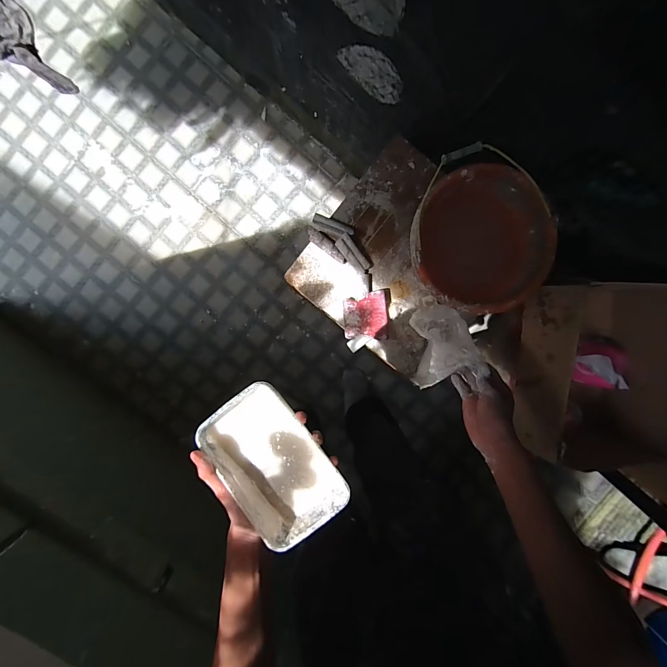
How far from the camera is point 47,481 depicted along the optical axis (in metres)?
0.737

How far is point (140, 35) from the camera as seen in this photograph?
1.069 metres

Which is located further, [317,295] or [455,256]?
[317,295]

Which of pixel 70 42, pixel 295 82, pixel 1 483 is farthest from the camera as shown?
pixel 70 42

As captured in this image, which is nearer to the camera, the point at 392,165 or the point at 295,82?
the point at 392,165

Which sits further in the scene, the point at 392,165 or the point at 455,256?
the point at 392,165

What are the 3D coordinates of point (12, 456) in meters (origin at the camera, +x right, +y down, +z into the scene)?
(-0.764, 0.294, 0.732)

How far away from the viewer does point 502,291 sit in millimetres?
649

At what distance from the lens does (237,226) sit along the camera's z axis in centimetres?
116.9

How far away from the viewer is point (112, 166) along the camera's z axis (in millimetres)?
1110

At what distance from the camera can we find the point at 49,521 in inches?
26.84

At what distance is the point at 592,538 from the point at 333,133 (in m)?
1.310

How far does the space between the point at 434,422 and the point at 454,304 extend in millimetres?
755

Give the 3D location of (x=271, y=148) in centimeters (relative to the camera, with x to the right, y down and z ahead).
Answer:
(-22.7, -67.5, 114.5)

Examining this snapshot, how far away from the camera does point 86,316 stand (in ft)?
3.741

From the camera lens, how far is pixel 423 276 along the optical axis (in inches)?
24.21

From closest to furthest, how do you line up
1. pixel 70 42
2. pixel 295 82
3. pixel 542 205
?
pixel 542 205 → pixel 295 82 → pixel 70 42

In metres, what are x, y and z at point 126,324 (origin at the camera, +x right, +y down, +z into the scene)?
(-0.776, -0.033, 1.163)

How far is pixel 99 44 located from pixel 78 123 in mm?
275

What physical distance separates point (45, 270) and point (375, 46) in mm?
1274

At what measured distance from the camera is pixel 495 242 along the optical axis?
648mm

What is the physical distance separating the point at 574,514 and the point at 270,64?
149.7 centimetres

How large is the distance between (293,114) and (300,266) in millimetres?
680
